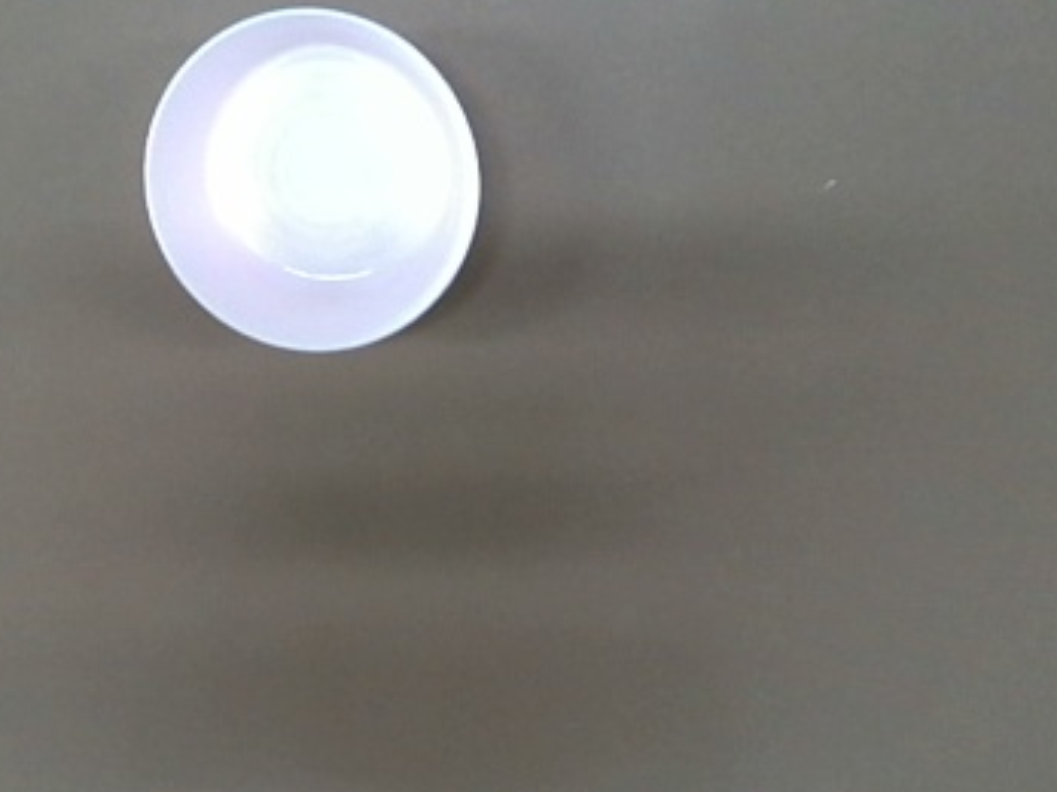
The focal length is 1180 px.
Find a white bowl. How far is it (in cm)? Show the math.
Position in the image: (309, 156)
Edge pixels: (310, 10), (310, 348)
Size in pixels = 348 - 10 = 338 px
Real size ≈ 12.2 cm
Depth = focal length · real size / size in pixels = 1180 · 12.2 / 338 = 42.6 cm
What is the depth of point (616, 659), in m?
0.520
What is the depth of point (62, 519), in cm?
51.7
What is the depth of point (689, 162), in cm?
44.3
